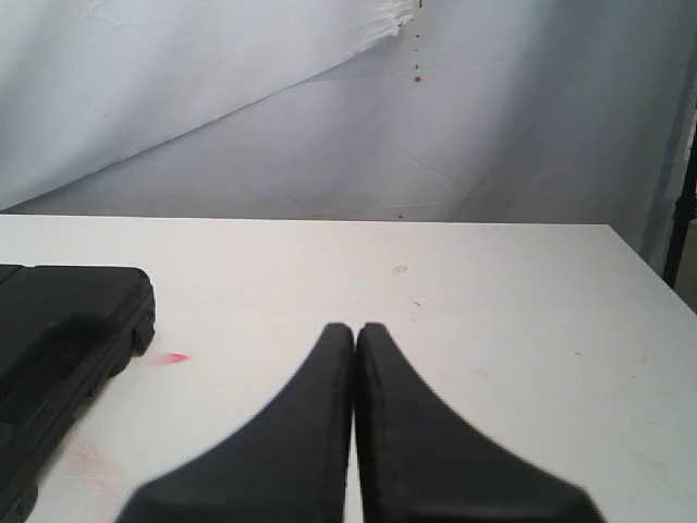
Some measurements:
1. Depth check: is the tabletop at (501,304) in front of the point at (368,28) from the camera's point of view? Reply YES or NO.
YES
